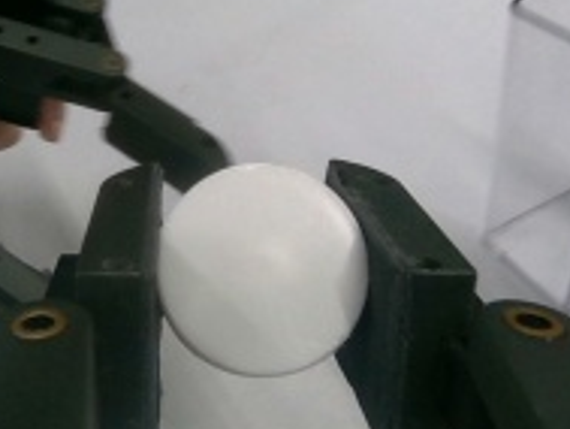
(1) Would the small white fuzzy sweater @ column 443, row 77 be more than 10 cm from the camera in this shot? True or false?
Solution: This photo doesn't show any small white fuzzy sweater.
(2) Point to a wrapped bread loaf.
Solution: I can't spot any wrapped bread loaf.
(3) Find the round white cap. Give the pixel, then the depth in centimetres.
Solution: column 263, row 270, 8.3 cm
